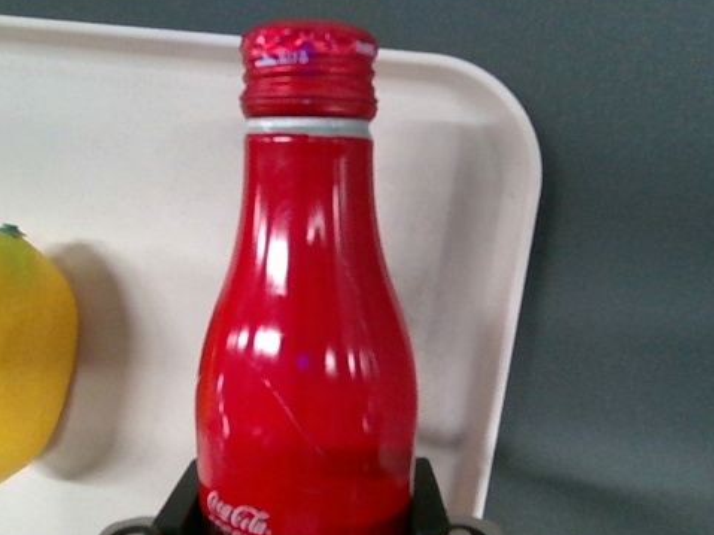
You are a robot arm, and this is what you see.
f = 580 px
> How far does the spot at 18,140 sit from the bottle at 307,365, in cm? Reply in plain English.
The bottle at 307,365 and the spot at 18,140 are 16.4 centimetres apart.
> What's the z-distance of the spot at 614,480 from the camera, in cm? Reply in plain English.
The z-distance from the camera to the spot at 614,480 is 17.7 centimetres.
> Determine whether the spot at 18,140 or the spot at 280,356 is closer to the camera. Reply in plain English.
From the camera's viewpoint, the closer of the spot at 18,140 and the spot at 280,356 is the spot at 280,356.
